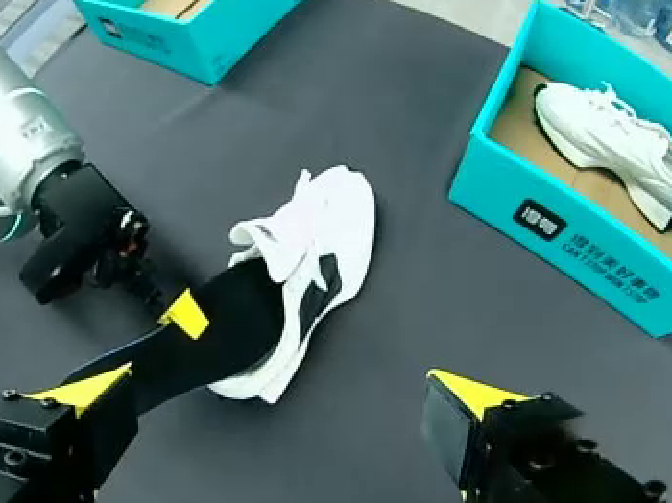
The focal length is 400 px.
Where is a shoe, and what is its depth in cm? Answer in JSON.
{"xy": [313, 246], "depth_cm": 39.6}
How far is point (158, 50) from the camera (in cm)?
62.0
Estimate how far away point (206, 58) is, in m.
0.566
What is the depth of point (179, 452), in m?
0.423
